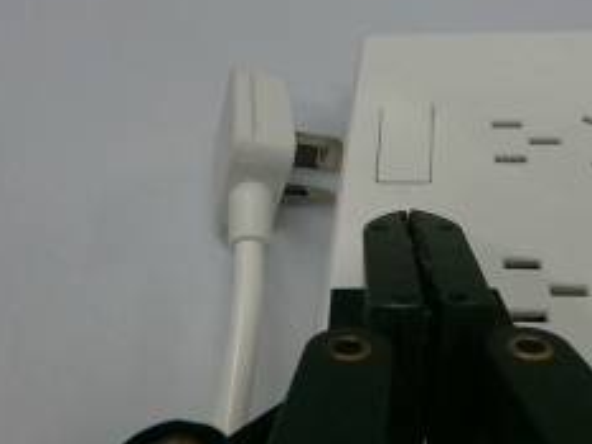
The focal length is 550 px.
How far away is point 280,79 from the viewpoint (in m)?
0.158

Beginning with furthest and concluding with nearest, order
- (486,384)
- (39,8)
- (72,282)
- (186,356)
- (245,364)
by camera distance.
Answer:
1. (39,8)
2. (72,282)
3. (186,356)
4. (245,364)
5. (486,384)

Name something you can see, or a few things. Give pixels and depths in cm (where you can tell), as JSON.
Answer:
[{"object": "rocker switch", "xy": [405, 143], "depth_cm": 14.2}, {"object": "power strip", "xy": [532, 211], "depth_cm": 12.2}, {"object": "white cord", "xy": [240, 326]}]

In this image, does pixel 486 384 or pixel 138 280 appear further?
pixel 138 280

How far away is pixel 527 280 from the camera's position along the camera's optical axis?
112 millimetres

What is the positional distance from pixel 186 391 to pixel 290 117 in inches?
2.93

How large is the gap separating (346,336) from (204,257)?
97mm

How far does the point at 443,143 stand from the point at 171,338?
0.287 ft

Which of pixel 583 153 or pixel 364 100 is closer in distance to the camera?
pixel 583 153

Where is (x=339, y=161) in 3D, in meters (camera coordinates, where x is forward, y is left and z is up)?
(0.157, -0.013, 0.017)

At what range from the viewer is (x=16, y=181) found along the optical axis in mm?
198

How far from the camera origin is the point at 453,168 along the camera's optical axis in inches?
5.30

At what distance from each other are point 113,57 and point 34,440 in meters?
0.156

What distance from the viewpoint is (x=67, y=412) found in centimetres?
14.2

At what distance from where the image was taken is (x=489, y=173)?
0.433 feet

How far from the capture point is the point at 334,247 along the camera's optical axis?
113 millimetres

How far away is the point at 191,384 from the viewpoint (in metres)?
0.140

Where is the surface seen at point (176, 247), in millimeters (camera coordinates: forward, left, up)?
(168, 35, -7)
